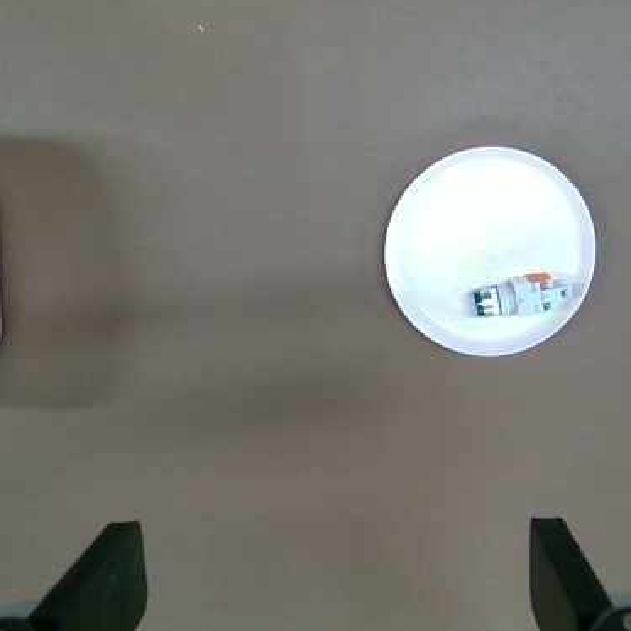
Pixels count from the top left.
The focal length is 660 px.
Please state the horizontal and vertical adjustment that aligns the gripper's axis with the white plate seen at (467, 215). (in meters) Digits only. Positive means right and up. (0.092, 0.080)
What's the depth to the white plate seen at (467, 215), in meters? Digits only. 0.584
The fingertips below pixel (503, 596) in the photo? no
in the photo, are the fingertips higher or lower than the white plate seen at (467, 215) lower
